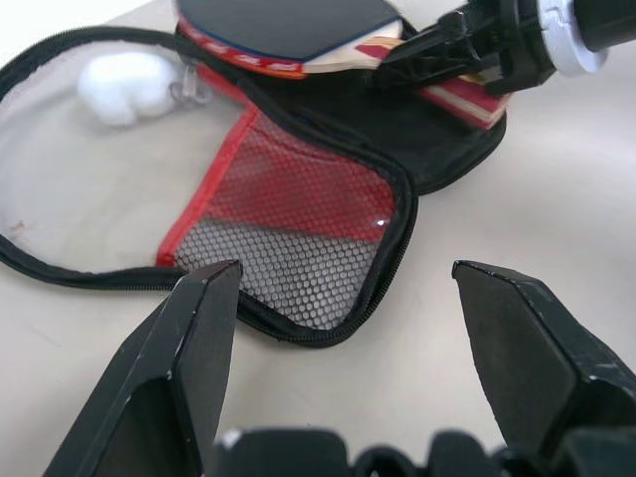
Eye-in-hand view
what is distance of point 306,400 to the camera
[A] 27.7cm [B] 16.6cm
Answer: [B] 16.6cm
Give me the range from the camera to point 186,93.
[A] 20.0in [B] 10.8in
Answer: [B] 10.8in
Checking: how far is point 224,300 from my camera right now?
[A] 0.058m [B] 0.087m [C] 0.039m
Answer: [B] 0.087m
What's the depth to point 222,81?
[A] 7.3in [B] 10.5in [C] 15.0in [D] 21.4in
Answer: [B] 10.5in
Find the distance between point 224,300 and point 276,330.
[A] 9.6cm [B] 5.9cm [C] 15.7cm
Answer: [A] 9.6cm
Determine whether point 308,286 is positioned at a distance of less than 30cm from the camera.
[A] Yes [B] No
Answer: [A] Yes
